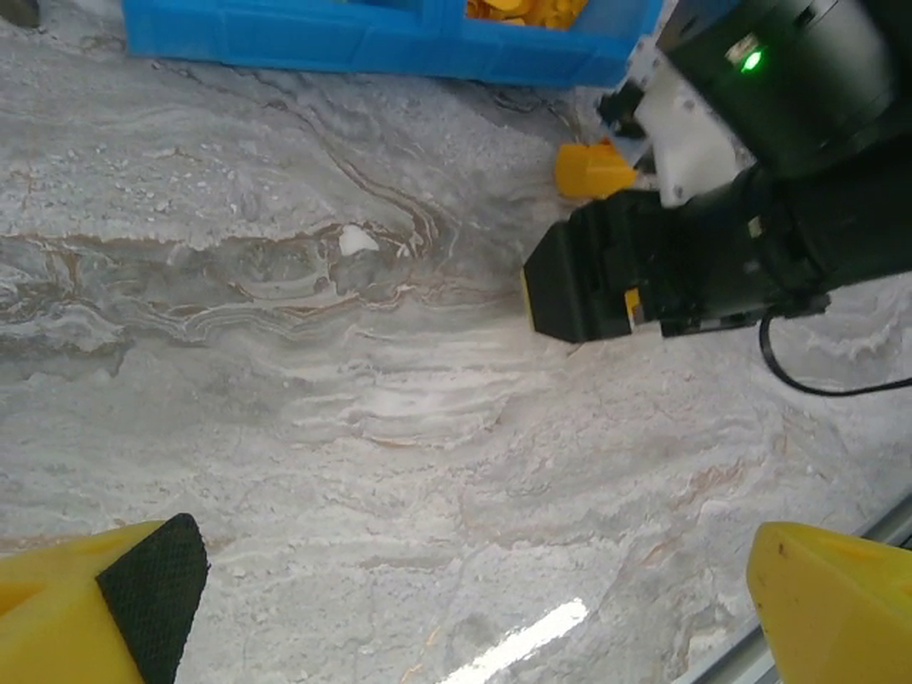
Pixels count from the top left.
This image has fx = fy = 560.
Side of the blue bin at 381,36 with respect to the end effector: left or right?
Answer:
left
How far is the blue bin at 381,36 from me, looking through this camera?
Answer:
0.297 m
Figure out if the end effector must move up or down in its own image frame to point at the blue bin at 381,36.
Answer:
up
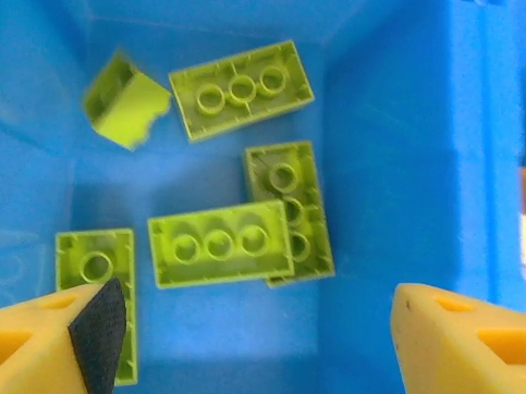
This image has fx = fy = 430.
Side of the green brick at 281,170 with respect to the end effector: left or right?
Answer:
right
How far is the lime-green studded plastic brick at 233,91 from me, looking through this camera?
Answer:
0.204 m
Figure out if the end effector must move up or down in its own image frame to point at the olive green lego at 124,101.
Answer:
up
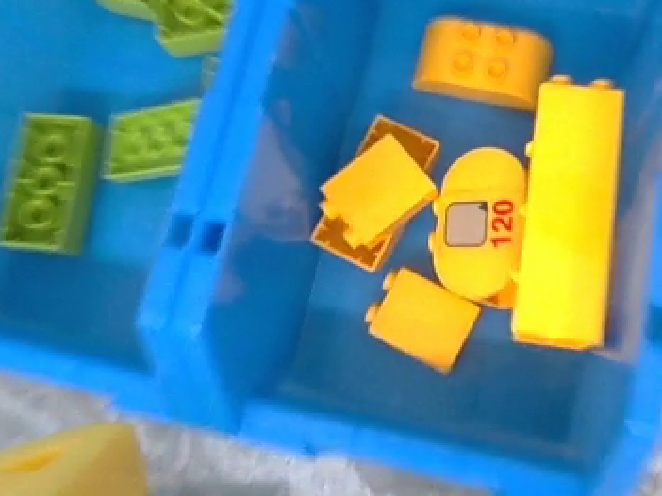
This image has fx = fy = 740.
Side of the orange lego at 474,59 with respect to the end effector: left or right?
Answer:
right
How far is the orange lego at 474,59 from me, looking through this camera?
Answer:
0.339 m
